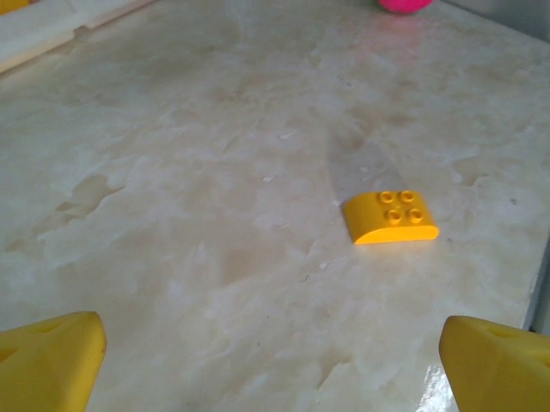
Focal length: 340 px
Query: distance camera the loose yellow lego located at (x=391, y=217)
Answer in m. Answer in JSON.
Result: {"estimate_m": 0.223}
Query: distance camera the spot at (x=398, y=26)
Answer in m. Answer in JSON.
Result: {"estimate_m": 0.454}
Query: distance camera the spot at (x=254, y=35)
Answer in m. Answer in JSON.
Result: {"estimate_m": 0.393}
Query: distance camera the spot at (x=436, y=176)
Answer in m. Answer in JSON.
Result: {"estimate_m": 0.285}
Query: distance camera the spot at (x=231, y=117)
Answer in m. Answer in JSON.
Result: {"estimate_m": 0.300}
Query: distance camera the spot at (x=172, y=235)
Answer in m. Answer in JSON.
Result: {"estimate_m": 0.223}
